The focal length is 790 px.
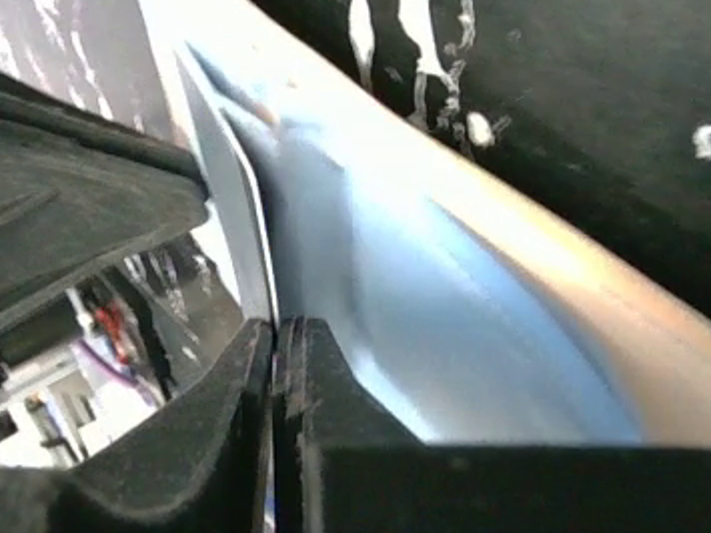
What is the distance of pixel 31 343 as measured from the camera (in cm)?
42.4

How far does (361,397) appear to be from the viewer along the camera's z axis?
100 millimetres

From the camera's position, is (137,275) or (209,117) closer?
(209,117)

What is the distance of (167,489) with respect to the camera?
68mm

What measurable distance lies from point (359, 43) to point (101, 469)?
0.078 meters

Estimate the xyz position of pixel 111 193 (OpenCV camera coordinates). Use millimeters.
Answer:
(-55, -17, 176)

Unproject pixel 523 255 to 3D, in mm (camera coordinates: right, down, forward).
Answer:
(21, -1, 101)

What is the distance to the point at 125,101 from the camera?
243 mm

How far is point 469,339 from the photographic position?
4.76 inches

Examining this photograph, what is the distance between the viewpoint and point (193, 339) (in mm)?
323

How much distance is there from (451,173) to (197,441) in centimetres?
5.1

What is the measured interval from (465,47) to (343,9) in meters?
0.028

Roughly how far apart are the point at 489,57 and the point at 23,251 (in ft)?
0.416

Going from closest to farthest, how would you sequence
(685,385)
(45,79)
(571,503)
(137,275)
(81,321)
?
1. (571,503)
2. (685,385)
3. (45,79)
4. (137,275)
5. (81,321)

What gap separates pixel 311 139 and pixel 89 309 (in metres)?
0.340

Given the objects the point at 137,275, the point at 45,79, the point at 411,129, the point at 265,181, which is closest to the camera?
the point at 411,129

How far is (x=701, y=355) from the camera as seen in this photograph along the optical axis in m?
0.087

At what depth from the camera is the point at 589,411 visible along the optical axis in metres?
0.104

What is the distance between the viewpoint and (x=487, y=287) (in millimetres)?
110

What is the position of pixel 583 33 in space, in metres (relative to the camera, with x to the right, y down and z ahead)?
(0.025, -0.026, 0.088)

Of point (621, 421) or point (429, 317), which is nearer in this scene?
point (621, 421)

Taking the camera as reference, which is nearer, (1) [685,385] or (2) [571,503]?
(2) [571,503]

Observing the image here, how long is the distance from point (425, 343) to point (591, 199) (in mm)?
44
